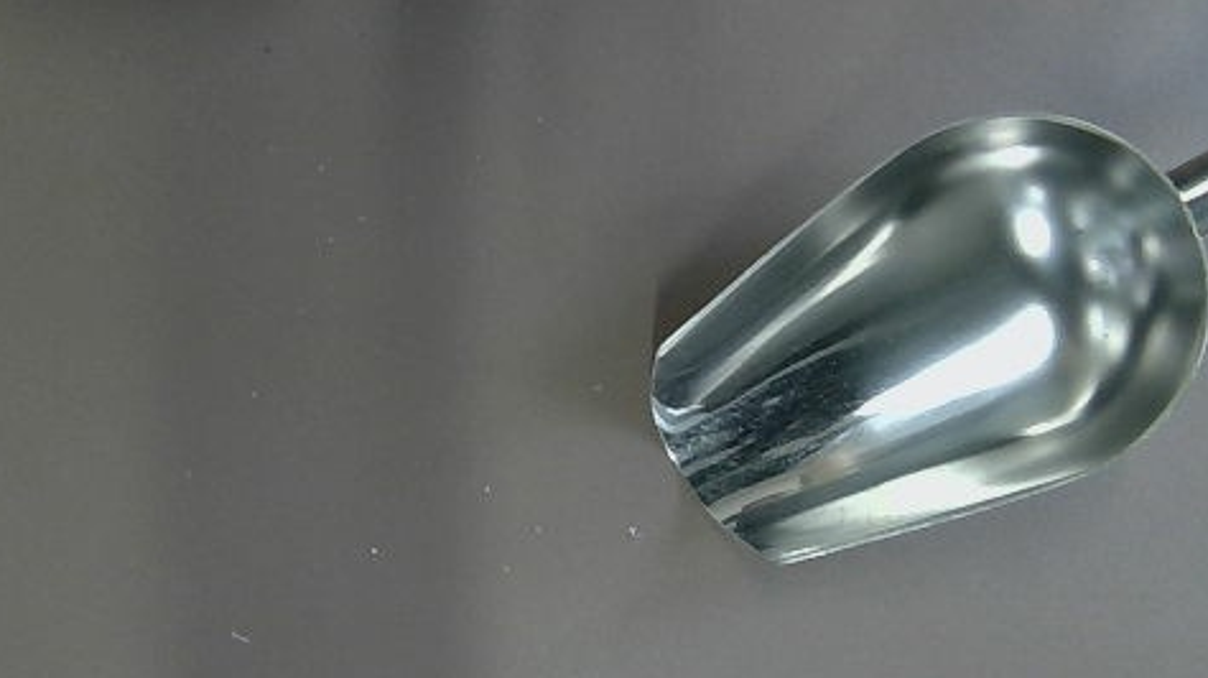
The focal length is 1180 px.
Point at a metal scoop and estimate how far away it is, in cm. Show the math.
Location: (941, 342)
Edges: (1031, 119), (1136, 436)
Apparent size = √((1136 - 1031)² + (436 - 119)²) = 334 px
Real size ≈ 8.5 cm
Distance = focal length · real size / apparent size = 1180 · 8.5 / 334 = 30.0 cm
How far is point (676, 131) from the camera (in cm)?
33.2
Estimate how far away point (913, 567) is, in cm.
34.5
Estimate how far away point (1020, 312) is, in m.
0.31
